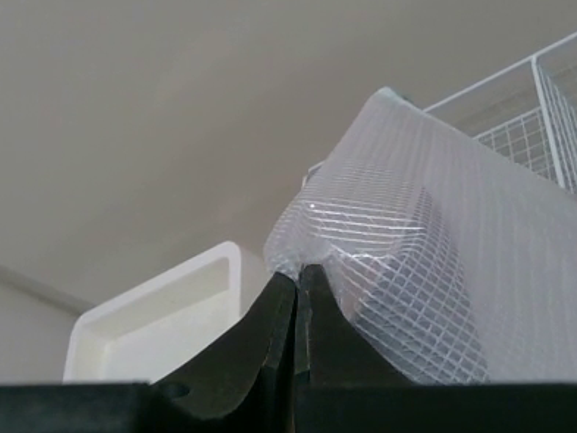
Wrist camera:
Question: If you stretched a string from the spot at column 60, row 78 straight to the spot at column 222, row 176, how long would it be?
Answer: about 187 millimetres

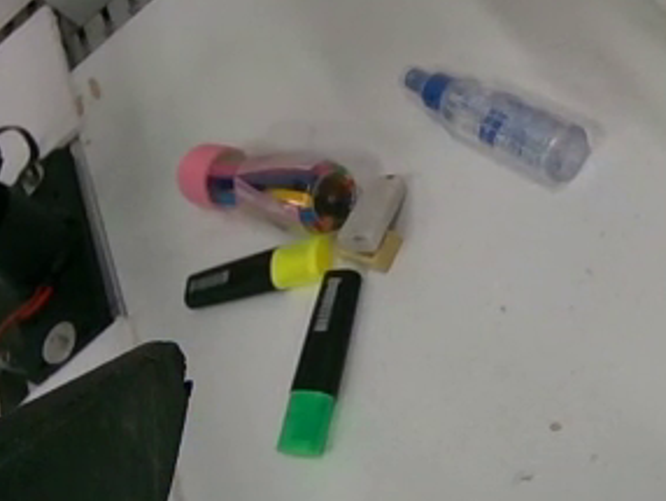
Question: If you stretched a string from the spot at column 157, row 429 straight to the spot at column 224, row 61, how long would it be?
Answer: about 581 millimetres

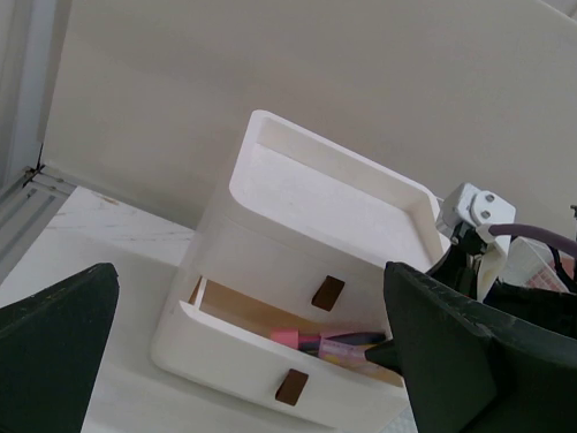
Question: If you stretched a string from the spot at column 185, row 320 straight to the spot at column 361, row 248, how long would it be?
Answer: about 193 millimetres

